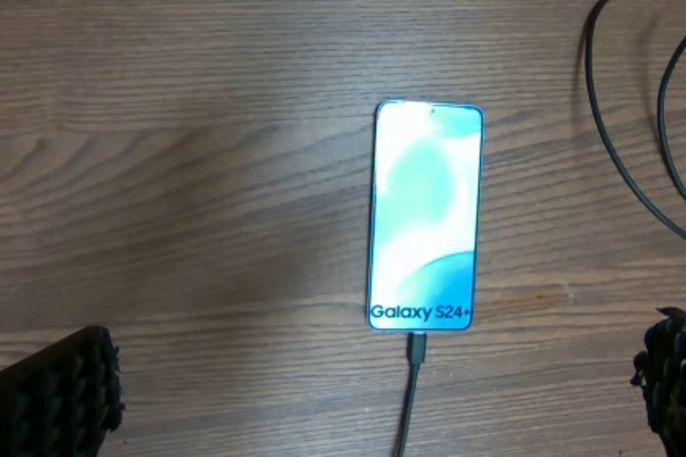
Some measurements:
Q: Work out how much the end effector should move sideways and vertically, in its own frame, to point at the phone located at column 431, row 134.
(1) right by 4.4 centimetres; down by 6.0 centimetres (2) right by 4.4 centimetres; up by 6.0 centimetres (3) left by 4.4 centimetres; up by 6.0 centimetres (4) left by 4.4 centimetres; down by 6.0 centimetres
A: (1)
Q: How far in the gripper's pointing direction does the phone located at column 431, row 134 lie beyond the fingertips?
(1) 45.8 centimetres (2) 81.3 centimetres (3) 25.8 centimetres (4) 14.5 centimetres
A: (3)
